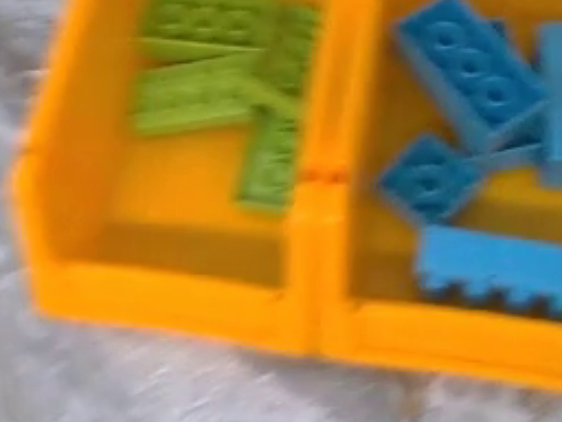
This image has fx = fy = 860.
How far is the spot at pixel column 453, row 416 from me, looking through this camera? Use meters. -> 0.352 m.
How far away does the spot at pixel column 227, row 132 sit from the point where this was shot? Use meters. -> Looks like 0.406 m.
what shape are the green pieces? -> rectangular blocks
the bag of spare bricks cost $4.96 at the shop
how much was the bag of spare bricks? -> the bag of spare bricks cost $4.96.
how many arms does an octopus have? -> eight
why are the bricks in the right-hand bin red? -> they're blue, not red
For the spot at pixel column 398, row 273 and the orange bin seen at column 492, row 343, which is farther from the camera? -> It's the spot at pixel column 398, row 273.
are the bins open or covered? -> open at the top
